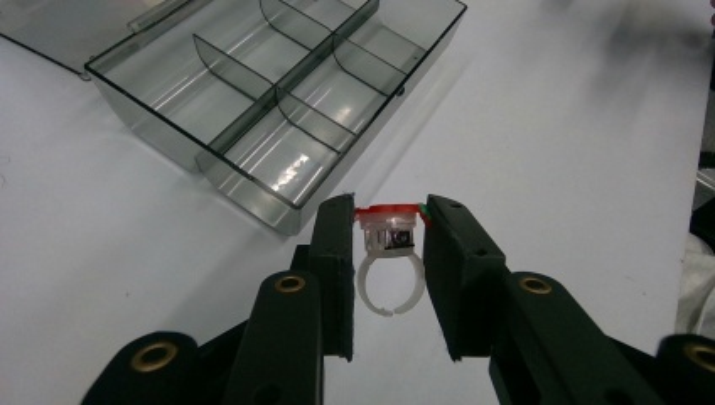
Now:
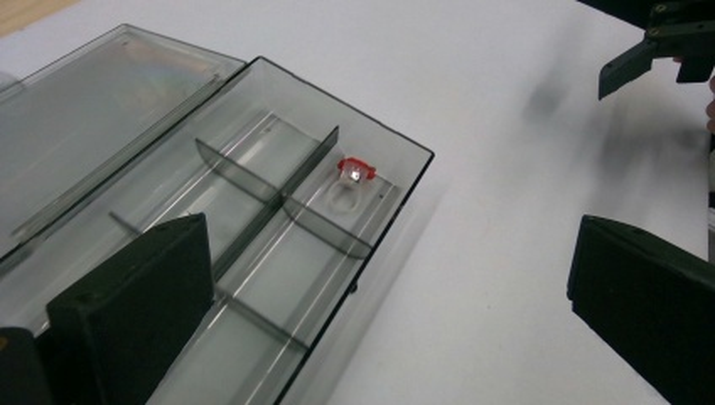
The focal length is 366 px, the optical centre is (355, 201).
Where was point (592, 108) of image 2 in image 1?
[605, 6]
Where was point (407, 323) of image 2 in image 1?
[438, 150]
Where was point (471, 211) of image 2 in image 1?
[493, 76]
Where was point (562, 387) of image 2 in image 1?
[566, 205]
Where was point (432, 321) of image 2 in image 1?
[459, 150]
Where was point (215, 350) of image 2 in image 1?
[281, 153]
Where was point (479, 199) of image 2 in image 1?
[500, 68]
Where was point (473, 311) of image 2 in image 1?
[493, 147]
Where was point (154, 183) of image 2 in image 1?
[221, 27]
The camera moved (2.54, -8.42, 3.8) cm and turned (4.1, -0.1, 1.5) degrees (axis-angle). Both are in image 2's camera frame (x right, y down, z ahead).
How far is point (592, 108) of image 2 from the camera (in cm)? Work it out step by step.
In image 1: (605, 6)
Lens distortion: small
Corrected for the turn = (605, 6) rotated by (-4.1, 0.1, -1.5) degrees = (592, 32)
Disparity in y = 32 - 108 = -76 px
Pixels from centre = 32 - 201 = -169 px
Depth = (focal length * move down - pixels from centre * move ahead) / disparity = (366 * (-8.42) - (-169) * 3.8) / (-76) = (-3081.72 - (-642.2)) / (-76) = -2439.52 / (-76) = 32.1 cm
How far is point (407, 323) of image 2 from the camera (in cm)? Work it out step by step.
In image 1: (438, 150)
Lens distortion: small
Corrected for the turn = (438, 150) rotated by (-4.1, 0.1, -1.5) degrees = (437, 174)
Disparity in y = 174 - 323 = -149 px
Pixels from centre = 174 - 201 = -27 px
Depth = (focal length * move down - pixels from centre * move ahead) / disparity = (366 * (-8.42) - (-27) * 3.8) / (-149) = (-3081.72 - (-102.6)) / (-149) = -2979.12 / (-149) = 20.0 cm
